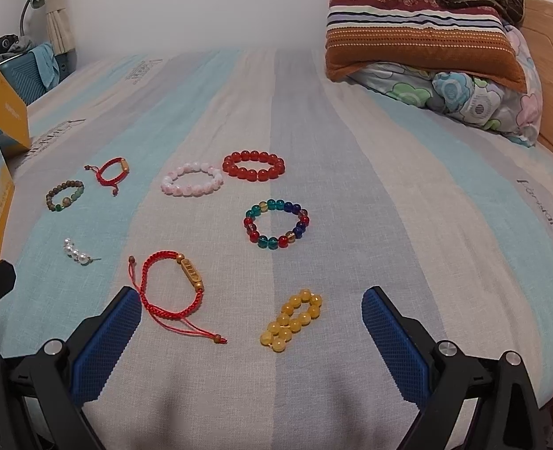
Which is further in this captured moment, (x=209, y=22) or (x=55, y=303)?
(x=209, y=22)

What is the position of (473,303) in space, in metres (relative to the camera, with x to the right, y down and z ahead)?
(0.194, 0.078, 0.207)

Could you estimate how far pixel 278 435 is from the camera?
137 millimetres

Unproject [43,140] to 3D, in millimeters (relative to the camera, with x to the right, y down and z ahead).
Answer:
(-550, -198, 447)

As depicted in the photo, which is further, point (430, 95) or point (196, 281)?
point (430, 95)

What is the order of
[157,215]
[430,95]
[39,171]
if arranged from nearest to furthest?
1. [157,215]
2. [39,171]
3. [430,95]

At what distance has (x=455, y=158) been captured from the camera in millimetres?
430

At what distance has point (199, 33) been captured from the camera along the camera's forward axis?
0.980 metres

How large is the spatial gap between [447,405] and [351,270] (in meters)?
0.195

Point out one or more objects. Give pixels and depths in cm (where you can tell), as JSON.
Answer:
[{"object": "bed", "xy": [402, 236], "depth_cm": 27.3}, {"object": "yellow beads", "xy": [290, 320], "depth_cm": 19.8}, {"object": "wooden bead bracelet", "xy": [64, 195]}, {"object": "pearl pin", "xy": [78, 255], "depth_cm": 22.2}]

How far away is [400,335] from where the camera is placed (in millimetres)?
81

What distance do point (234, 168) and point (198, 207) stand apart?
8.1 centimetres

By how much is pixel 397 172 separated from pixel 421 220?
10.6 centimetres

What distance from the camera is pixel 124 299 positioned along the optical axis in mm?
93

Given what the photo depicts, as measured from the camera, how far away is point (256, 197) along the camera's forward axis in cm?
30.6

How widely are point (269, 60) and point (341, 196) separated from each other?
828 millimetres

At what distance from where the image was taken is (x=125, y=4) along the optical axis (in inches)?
32.17

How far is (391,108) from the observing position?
2.113 ft
